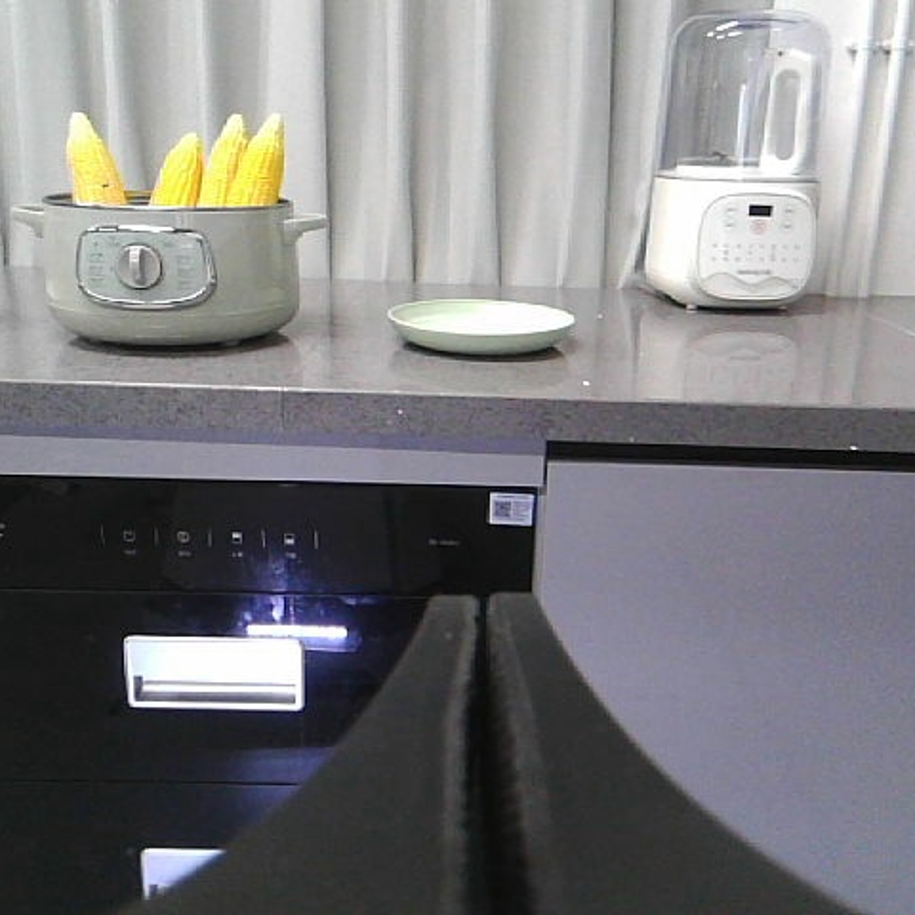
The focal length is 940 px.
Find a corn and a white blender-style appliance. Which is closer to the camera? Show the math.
Corn: at (94, 170), depth ~ 94.9 cm
White blender-style appliance: at (734, 185), depth ~ 117.8 cm
Compare the depths: 94.9 < 117.8
Closer to the camera: corn
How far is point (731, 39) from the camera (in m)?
1.198
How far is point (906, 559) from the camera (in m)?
0.863
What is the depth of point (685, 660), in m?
0.892
